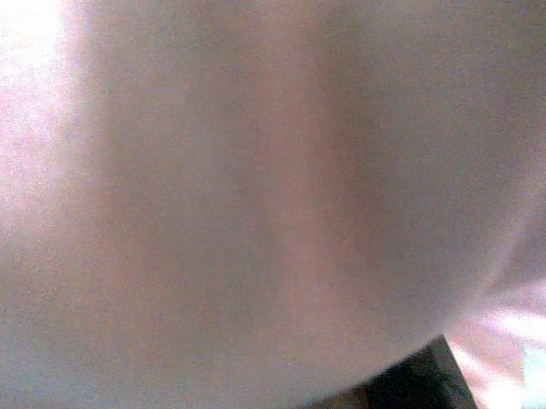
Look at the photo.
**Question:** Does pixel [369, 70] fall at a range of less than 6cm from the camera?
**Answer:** No

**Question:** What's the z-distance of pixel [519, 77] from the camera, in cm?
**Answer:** ~12.0cm

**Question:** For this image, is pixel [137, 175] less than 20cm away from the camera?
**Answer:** Yes

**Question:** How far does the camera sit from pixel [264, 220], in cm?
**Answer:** ~12.4cm

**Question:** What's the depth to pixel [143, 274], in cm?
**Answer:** ~12.2cm

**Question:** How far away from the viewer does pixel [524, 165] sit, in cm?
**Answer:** ~12.4cm

